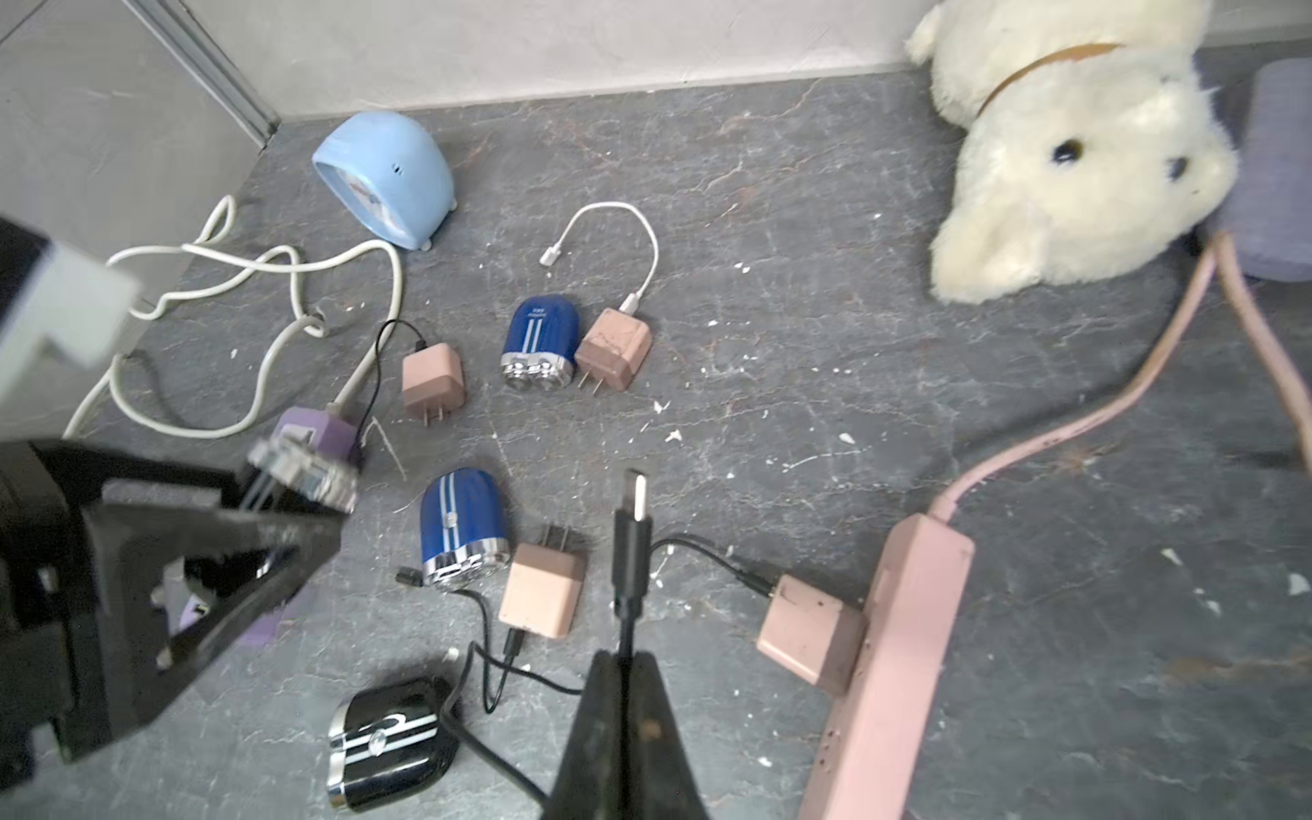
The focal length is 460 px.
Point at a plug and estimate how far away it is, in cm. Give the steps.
Position in the image: (540, 599)
Opposite edges: (510, 570), (580, 589)
Span in pixels = sqrt((580 - 510)**2 + (589 - 570)**2) = 73 px
Real span ~ 4.5 cm
Depth = focal length * real span / span in pixels = 460 * 4.5 / 73 = 28.4 cm
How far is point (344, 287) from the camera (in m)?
0.453
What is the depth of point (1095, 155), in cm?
24.9
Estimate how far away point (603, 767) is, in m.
0.063
